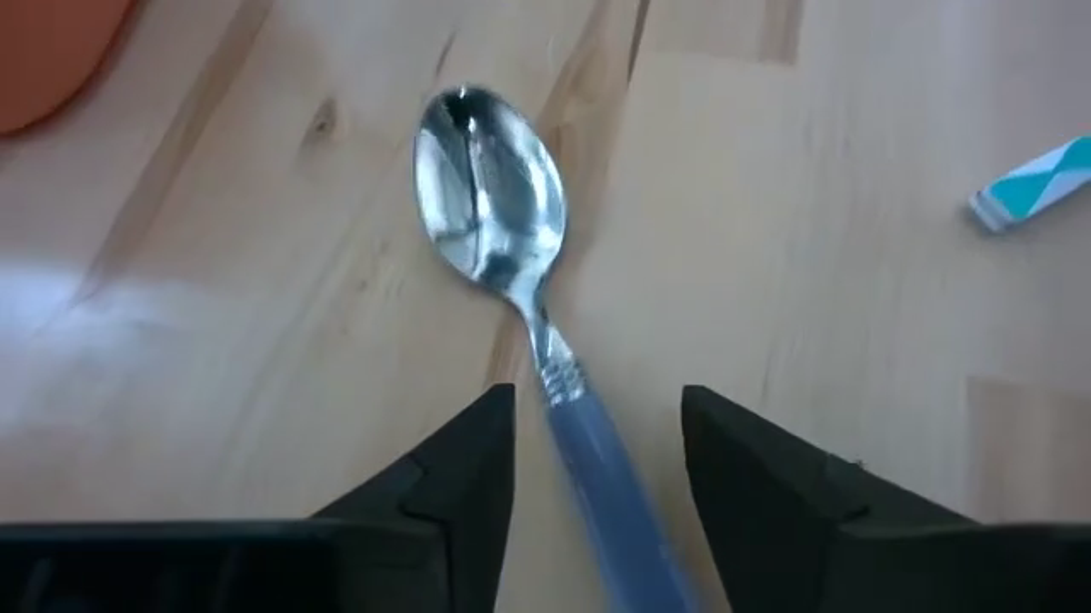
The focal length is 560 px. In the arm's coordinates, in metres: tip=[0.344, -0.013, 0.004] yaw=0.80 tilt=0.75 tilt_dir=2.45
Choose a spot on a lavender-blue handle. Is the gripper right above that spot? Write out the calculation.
Lavender-blue handle: at (580, 428)
Spot straight below the gripper: (601, 416)
Offset right in the image ≈ -0.004 m
Offset up in the image ≈ -0.003 m
Image right, in the arm's axes = (cos(yaw), sin(yaw)) = (cos(0.80), sin(0.80)) = (0.697, 0.717)
Image up, in the arm's axes = (-sin(yaw), cos(yaw)) = (-0.717, 0.697)
Move = offset right × image right + offset up × image up = -0.004 × (0.697, 0.717) + (-0.003) × (-0.717, 0.697) = (-0.001, -0.005) m
Goal = tip + move = (0.344, -0.013) + (-0.001, -0.005) = (0.343, -0.018) m
Length of the move = √((-0.001)² + (-0.005)²) = 0.005 m
Lined up (within 0.02 m)? 0.005 < 0.02, so yes
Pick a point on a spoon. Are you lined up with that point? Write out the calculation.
Spoon: at (490, 189)
Spot straight below the gripper: (601, 416)
Offset right in the image ≈ -0.025 m
Offset up in the image ≈ 0.053 m
Image right, in the arm's axes = (cos(yaw), sin(yaw)) = (cos(0.80), sin(0.80)) = (0.697, 0.717)
Image up, in the arm's axes = (-sin(yaw), cos(yaw)) = (-0.717, 0.697)
Move = offset right × image right + offset up × image up = -0.025 × (0.697, 0.717) + 0.053 × (-0.717, 0.697) = (-0.055, 0.019) m
Goal = tip + move = (0.344, -0.013) + (-0.055, 0.019) = (0.289, 0.006) m
Length of the move = √((-0.055)² + 0.019²) = 0.058 m
Lined up (within 0.02 m)? 0.058 ≥ 0.02, so no
